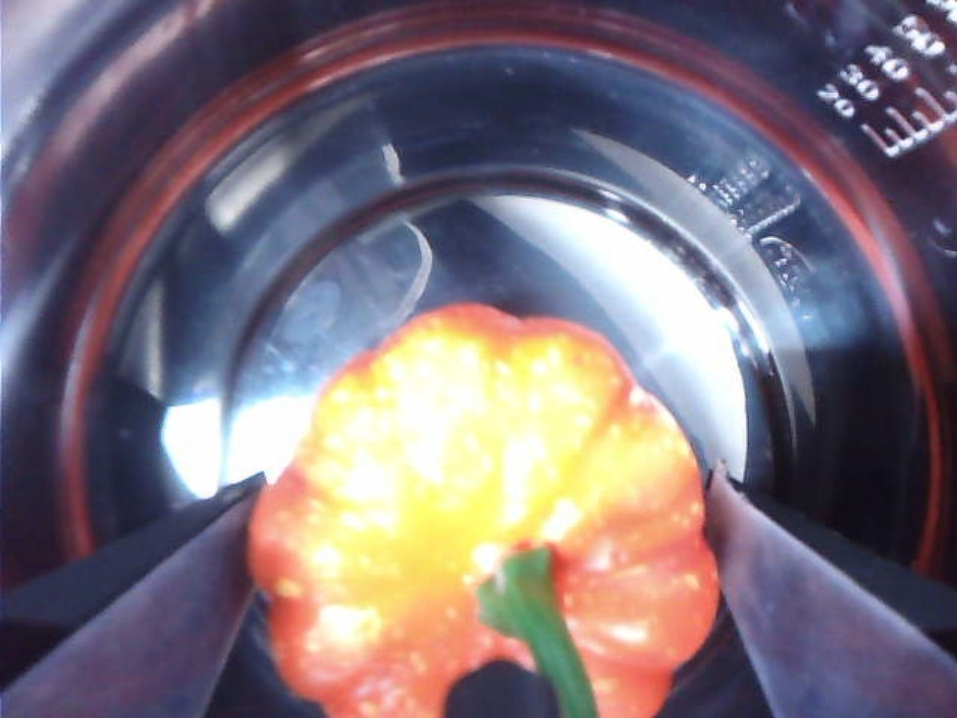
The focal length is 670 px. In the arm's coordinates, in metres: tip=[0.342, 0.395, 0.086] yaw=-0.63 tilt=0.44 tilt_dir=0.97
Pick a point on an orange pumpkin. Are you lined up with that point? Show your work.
Orange pumpkin: at (450, 450)
Spot straight below the gripper: (489, 487)
Offset right in the image ≈ -0.006 m
Offset up in the image ≈ 0.009 m
Image right, in the arm's axes = (cos(yaw), sin(yaw)) = (cos(-0.63), sin(-0.63)) = (0.808, -0.589)
Image up, in the arm's axes = (-sin(yaw), cos(yaw)) = (0.589, 0.808)
Move = offset right * image right + offset up * image up = -0.006 * (0.808, -0.589) + 0.009 * (0.589, 0.808) = (0.000, 0.011) m
Target = tip + move = (0.342, 0.395) + (0.000, 0.011) = (0.342, 0.406) m
Length of the move = sqrt(0.000^2 + 0.011^2) = 0.011 m
Lined up (within 0.02 m)? 0.011 < 0.02, so yes
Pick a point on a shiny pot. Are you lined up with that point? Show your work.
Shiny pot: at (838, 299)
Spot straight below the gripper: (489, 487)
Offset right in the image ≈ 0.077 m
Offset up in the image ≈ 0.041 m
Image right, in the arm's axes = (cos(yaw), sin(yaw)) = (cos(-0.63), sin(-0.63)) = (0.808, -0.589)
Image up, in the arm's axes = (-sin(yaw), cos(yaw)) = (0.589, 0.808)
Move = offset right * image right + offset up * image up = 0.077 * (0.808, -0.589) + 0.041 * (0.589, 0.808) = (0.086, -0.012) m
Target = tip + move = (0.342, 0.395) + (0.086, -0.012) = (0.428, 0.383) m
Length of the move = sqrt(0.086^2 + (-0.012)^2) = 0.087 m
Lined up (within 0.02 m)? 0.087 >= 0.02, so no
